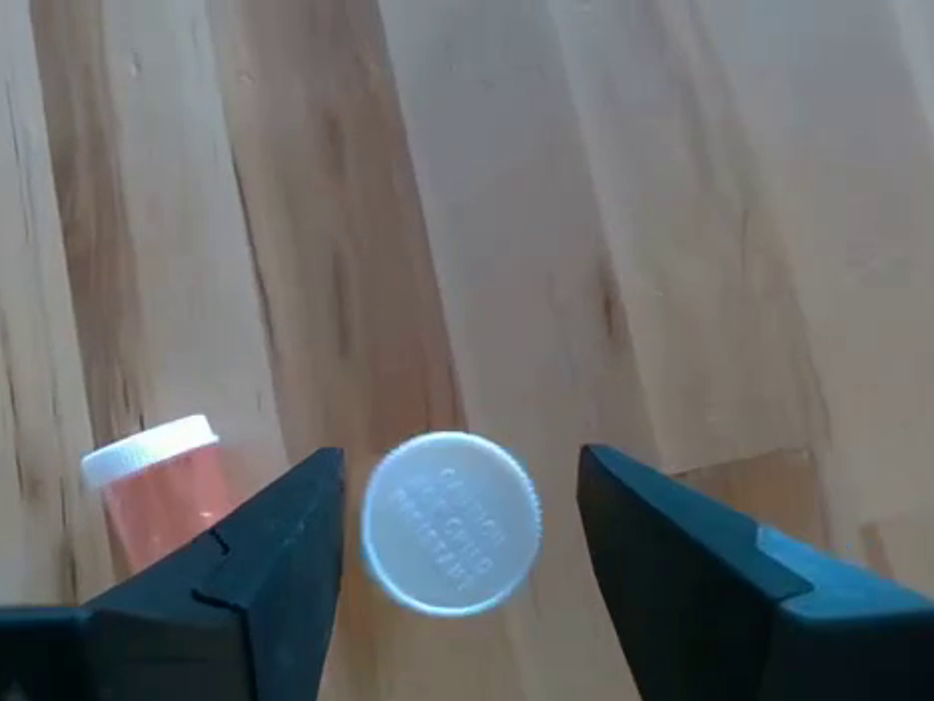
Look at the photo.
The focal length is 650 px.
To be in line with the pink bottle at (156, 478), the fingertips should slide 2.6 inches left.
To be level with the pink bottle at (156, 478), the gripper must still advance 1.1 inches.
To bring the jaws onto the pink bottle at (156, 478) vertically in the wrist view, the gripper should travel 0.7 inches down.
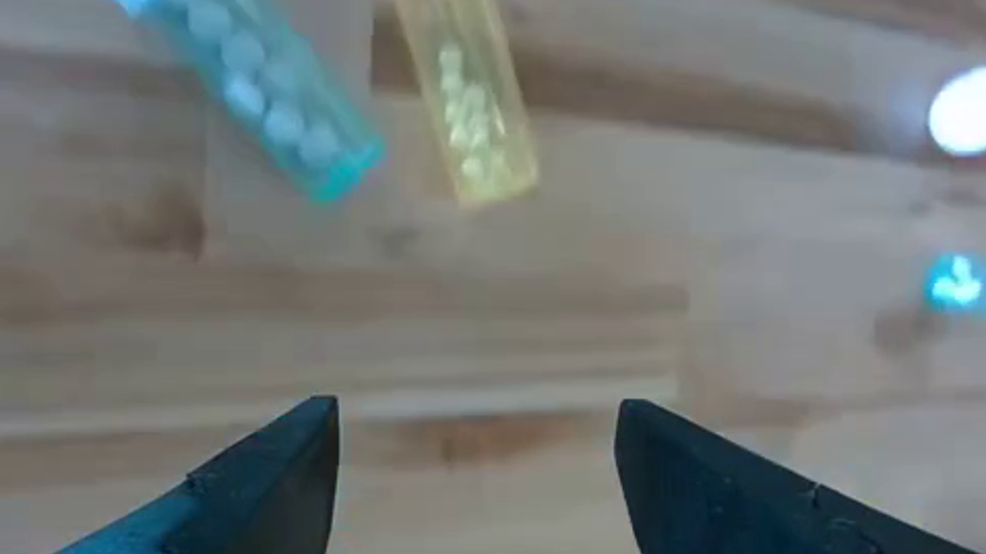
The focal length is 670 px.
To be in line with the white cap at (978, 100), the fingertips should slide 7.2 inches right.
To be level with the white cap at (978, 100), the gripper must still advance 5.8 inches.
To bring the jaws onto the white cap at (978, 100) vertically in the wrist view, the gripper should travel 1.8 inches up.
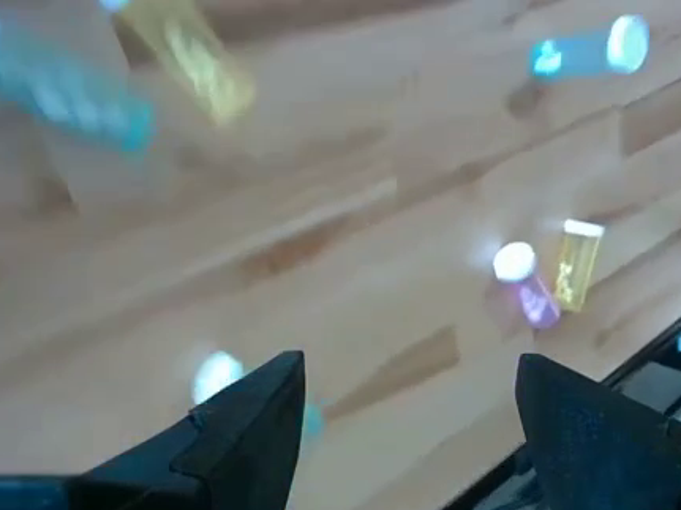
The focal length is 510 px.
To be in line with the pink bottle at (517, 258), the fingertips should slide 3.2 inches right.
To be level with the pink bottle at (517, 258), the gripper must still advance 8.7 inches.
